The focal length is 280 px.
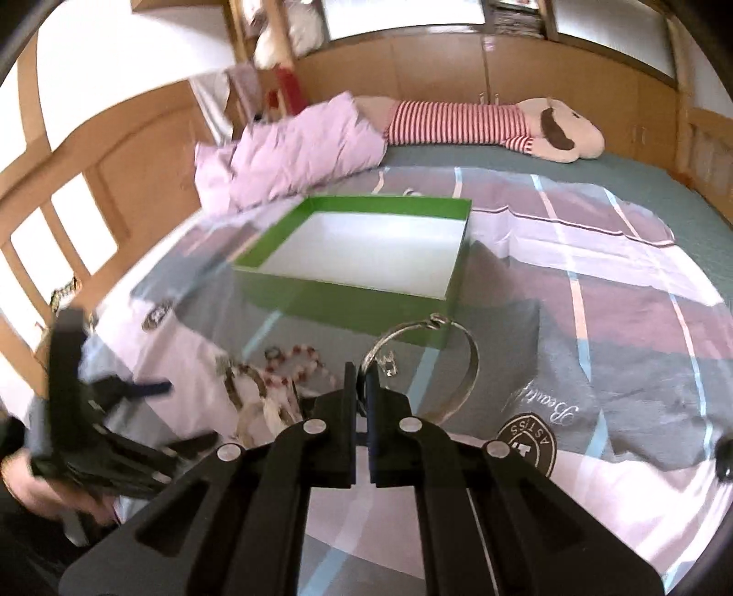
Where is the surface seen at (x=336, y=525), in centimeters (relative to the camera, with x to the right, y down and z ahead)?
(-2.1, 17.7, 16.8)

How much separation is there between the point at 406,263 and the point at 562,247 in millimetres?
256

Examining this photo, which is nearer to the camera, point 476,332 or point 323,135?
point 476,332

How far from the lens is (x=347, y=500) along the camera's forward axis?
0.600ft

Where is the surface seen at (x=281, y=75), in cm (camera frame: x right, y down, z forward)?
(-35.2, -96.4, 89.9)

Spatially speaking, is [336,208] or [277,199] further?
[277,199]

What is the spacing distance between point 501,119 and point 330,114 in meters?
0.571

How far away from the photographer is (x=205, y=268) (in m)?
0.465

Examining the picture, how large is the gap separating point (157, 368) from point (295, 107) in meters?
1.177

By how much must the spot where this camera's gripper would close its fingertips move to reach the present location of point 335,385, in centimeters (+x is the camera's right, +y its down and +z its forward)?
(-2.8, 4.9, 13.9)

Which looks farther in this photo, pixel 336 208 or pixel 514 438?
pixel 336 208

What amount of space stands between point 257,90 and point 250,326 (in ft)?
3.112

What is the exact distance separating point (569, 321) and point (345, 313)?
261mm

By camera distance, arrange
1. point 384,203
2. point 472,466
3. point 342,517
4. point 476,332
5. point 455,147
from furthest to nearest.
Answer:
point 455,147, point 384,203, point 476,332, point 342,517, point 472,466

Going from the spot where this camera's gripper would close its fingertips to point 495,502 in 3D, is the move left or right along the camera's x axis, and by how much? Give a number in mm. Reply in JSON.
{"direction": "right", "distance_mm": 32}

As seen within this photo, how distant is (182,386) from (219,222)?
504 millimetres

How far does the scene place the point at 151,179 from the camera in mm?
548

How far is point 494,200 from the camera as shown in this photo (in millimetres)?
495

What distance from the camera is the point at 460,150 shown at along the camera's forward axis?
30.68 inches

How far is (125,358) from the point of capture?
0.346 meters

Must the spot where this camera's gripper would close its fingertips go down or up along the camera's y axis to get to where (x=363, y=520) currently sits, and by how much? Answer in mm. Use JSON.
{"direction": "down", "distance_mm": 134}

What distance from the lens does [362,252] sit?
422 millimetres

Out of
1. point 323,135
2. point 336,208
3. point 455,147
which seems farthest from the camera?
point 455,147

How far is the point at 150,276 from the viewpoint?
0.541 metres

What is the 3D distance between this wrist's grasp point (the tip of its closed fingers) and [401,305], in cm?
13.2

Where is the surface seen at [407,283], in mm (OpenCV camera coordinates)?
(57, -20, 357)

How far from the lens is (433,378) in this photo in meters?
0.254
